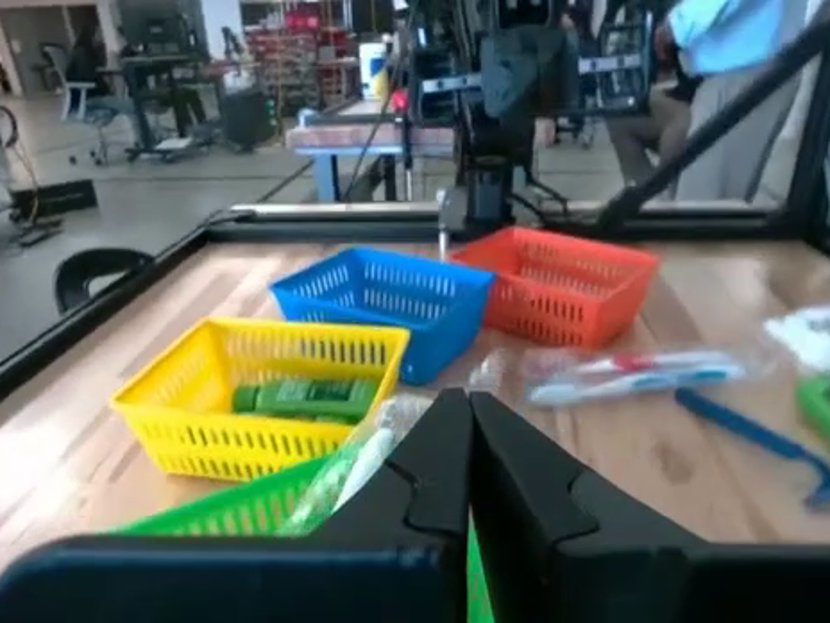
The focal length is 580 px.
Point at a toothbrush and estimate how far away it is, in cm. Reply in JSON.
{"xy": [566, 392], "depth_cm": 39.3}
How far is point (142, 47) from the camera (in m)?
3.970
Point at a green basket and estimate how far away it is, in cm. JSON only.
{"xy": [244, 511], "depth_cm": 25.1}
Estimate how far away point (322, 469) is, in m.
0.260
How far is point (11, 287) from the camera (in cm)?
267.5
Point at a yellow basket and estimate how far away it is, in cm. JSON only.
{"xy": [204, 441], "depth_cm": 32.0}
